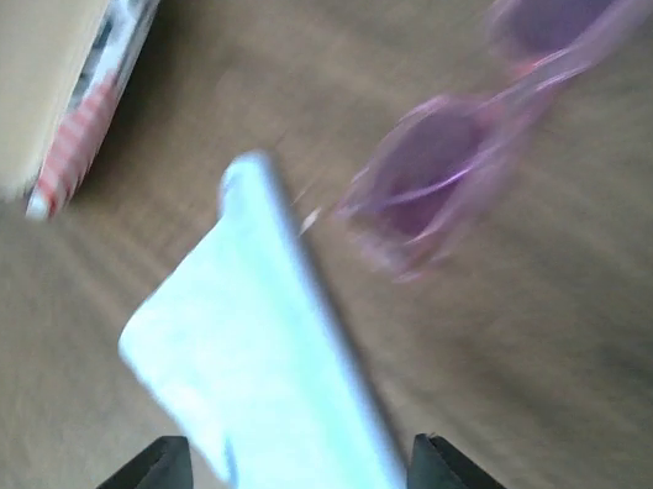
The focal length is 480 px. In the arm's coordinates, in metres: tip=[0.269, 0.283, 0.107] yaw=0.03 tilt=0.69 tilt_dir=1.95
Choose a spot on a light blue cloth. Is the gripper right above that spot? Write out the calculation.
Light blue cloth: pixel (238, 346)
Going straight down, the gripper lands at: (366, 428)
Error right in the picture: about -0.053 m
Error up in the picture: about 0.033 m
Picture right, in the arm's axes = (cos(yaw), sin(yaw)) = (cos(0.03), sin(0.03)) = (1.000, 0.030)
Picture up, in the arm's axes = (-sin(yaw), cos(yaw)) = (-0.030, 1.000)
Move = error right * picture right + error up * picture up = -0.053 * (1.000, 0.030) + 0.033 * (-0.030, 1.000) = (-0.054, 0.031) m
Goal = tip + move = (0.269, 0.283) + (-0.054, 0.031) = (0.215, 0.314) m
Distance to move = sqrt((-0.054)^2 + 0.031^2) = 0.062 m
Lined up (within 0.02 m)? 0.062 >= 0.02, so no
